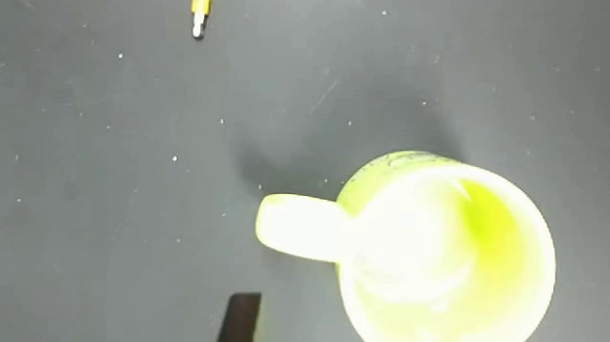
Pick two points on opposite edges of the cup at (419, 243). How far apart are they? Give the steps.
Actual size: about 7.9 cm
Edge pixels: (348, 317), (489, 171)
Apparent size = sqrt((489 - 348)^2 + (317 - 171)^2) = 203 px
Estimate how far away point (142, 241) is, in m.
0.369
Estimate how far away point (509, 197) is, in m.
0.273
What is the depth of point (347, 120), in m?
0.363
